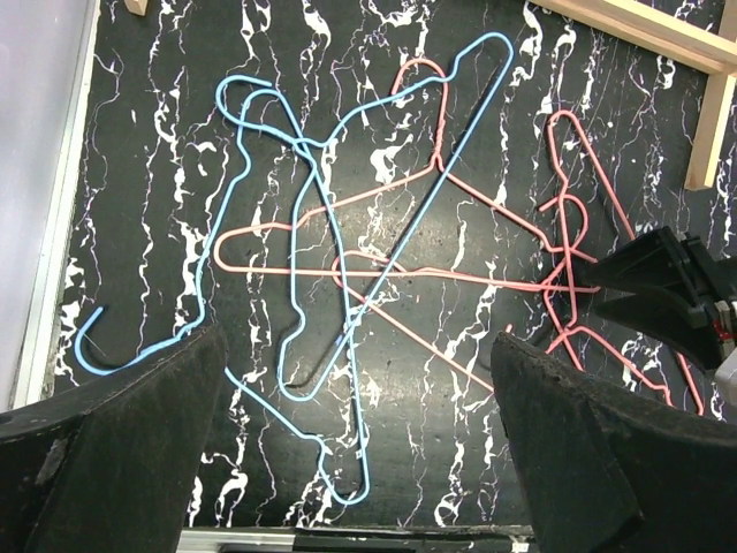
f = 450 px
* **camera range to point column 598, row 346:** 49.6 cm.
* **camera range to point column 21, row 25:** 30.7 cm.
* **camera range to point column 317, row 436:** 42.9 cm.
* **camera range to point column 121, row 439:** 8.6 cm.
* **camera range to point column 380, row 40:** 42.1 cm.
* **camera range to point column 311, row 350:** 42.3 cm.
